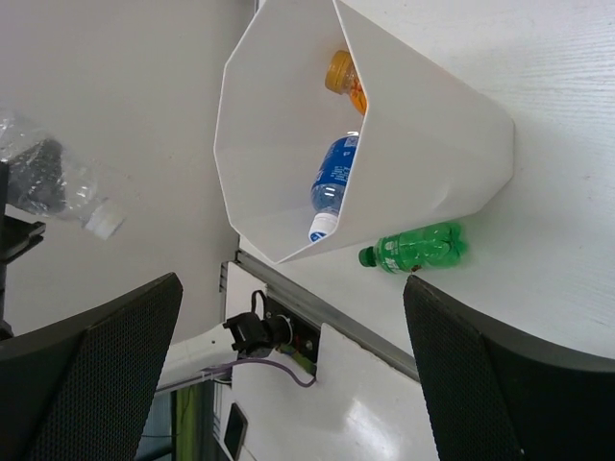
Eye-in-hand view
**Question:** Fingertips: closer than 20 cm to the green bottle seen at (x=418, y=247)?
**Answer:** No

**Question:** What is the separation between the fingertips and the bin seen at (x=432, y=144)? Answer in cm. Digits only.
**Answer:** 20.4

